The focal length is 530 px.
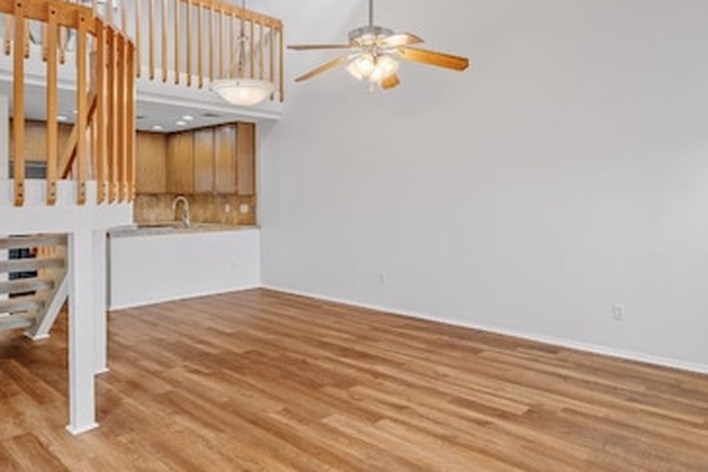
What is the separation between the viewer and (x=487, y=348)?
449 centimetres

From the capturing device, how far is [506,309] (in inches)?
192

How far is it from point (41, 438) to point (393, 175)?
12.7 feet

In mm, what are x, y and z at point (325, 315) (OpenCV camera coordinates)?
(-292, 821, 5666)

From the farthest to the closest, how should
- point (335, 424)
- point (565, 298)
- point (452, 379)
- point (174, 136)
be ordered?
point (174, 136)
point (565, 298)
point (452, 379)
point (335, 424)

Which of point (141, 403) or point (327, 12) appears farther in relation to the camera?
point (327, 12)

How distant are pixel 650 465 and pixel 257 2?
22.3 feet

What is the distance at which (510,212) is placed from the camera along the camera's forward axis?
4.78m

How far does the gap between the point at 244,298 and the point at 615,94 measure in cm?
458

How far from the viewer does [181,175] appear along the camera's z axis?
8156 millimetres

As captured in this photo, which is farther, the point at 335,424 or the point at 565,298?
the point at 565,298

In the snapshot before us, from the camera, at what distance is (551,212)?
4.54 meters

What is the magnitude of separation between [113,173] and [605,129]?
361cm

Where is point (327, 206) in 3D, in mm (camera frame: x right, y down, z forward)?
(-311, -364, 6393)

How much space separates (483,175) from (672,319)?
1.92 meters

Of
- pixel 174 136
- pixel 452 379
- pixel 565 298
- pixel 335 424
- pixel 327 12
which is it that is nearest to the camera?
pixel 335 424

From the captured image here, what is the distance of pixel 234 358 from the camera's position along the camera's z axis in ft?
13.9

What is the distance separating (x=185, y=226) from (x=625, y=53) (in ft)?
18.7

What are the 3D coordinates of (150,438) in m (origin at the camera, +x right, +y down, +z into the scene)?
(-1.07, 1.06, 2.92)

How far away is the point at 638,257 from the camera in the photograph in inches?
162

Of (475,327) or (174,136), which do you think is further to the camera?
(174,136)

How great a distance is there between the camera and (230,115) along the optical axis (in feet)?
21.2

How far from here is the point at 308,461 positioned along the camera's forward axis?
2.67 metres
